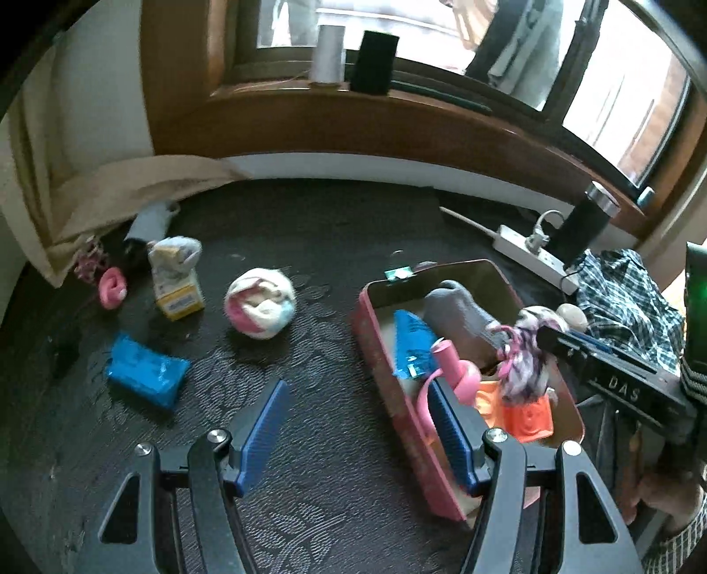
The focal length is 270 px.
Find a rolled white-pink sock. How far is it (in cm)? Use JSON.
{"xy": [259, 303], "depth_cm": 23.9}
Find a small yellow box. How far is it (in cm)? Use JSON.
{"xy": [176, 300], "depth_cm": 23.0}
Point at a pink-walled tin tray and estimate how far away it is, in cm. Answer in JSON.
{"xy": [375, 336], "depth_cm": 22.1}
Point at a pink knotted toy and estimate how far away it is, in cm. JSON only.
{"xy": [459, 375], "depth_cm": 18.2}
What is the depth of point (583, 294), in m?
0.362
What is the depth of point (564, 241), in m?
0.381
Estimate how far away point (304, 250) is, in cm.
32.9
